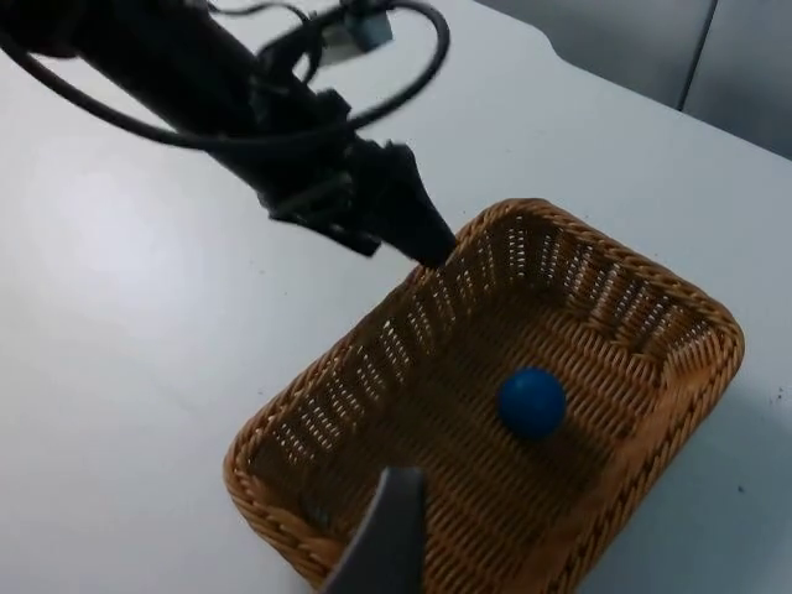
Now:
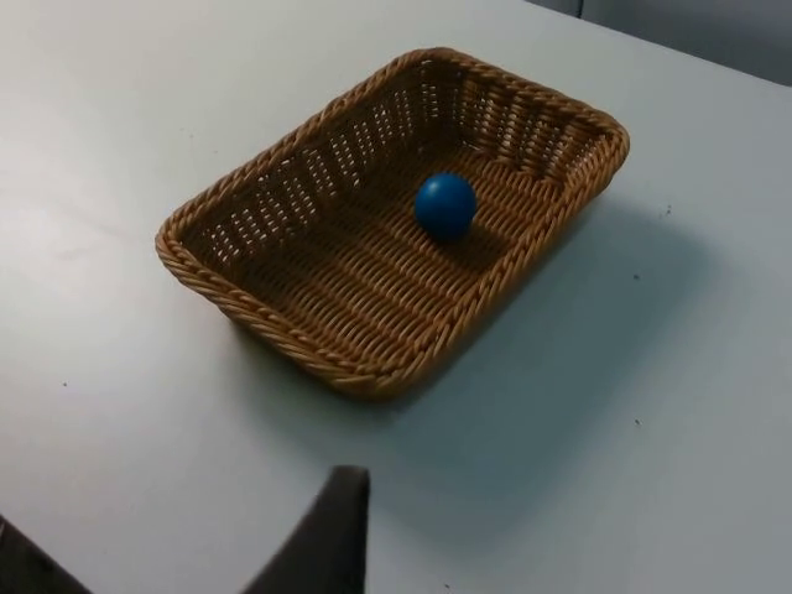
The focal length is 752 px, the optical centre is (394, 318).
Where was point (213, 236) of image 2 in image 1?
[283, 443]
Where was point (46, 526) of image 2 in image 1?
out of view
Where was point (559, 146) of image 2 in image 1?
[661, 323]
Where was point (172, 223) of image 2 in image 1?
[241, 444]
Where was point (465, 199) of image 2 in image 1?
[553, 400]
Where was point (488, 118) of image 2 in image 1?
[580, 278]
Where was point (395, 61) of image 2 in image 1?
[481, 216]
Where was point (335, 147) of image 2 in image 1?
[414, 322]
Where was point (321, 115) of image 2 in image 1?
[400, 291]
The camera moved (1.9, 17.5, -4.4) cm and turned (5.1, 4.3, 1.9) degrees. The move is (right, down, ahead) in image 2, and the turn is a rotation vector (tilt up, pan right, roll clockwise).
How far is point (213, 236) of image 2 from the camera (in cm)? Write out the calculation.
Same point in image 1: (283, 443)
Lens distortion: small
With the camera's turn undone = (283, 443) rotated by (-5.1, -4.3, -1.9) degrees = (227, 520)
Shift in y = 520 - 236 = 284 px
Pixels from centre = 520 - 318 = 202 px
Depth = (focal length * move down - pixels from centre * move ahead) / shift = (752 * 17.5 - 202 * (-4.4)) / 284 = (13160 - (-888.8)) / 284 = 14048.8 / 284 = 49.5 cm
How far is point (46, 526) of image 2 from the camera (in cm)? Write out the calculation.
Same point in image 1: out of view, so can't triangulate
Depth by eye ~ 41.0 cm
